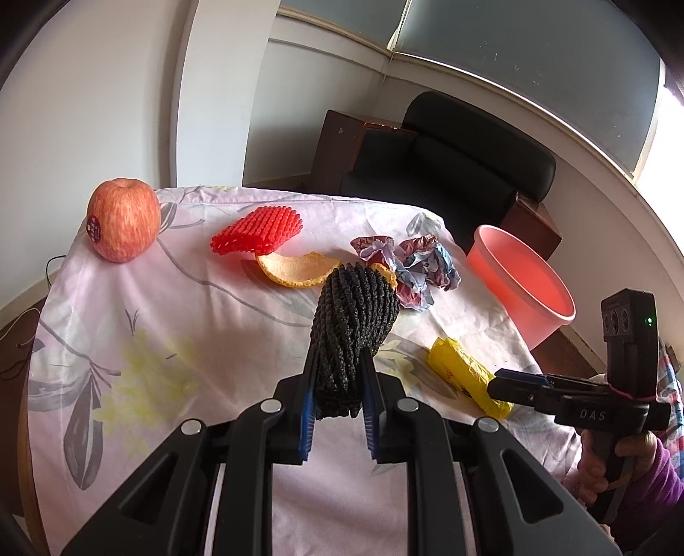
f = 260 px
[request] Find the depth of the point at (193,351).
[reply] The z-distance from the camera to the point at (193,351) is 161mm.
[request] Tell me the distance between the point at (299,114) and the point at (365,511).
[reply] The point at (299,114) and the point at (365,511) are 1453mm apart.
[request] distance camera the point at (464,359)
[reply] In this image, the depth of the point at (464,359) is roughly 194mm.
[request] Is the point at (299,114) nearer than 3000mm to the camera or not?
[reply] Yep
